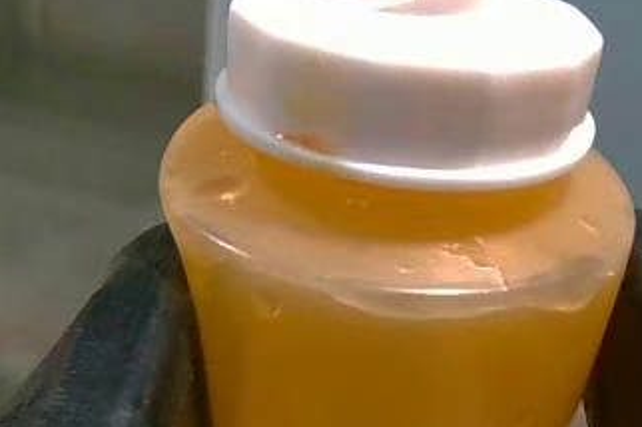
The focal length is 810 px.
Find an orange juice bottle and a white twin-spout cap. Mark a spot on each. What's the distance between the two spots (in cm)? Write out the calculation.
Orange juice bottle: at (401, 222), depth ≈ 6.6 cm
White twin-spout cap: at (397, 66), depth ≈ 6.1 cm
Offset across the image ≈ 1.2 cm
Depth offset = 6.6 - 6.1 = 0.5 cm
Total distance = √(offset across the image² + depth offset²) = √(1.2² + 0.5²) = 1.3 cm
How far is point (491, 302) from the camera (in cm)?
6.5
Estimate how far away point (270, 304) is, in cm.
6.7
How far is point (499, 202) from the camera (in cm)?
6.7
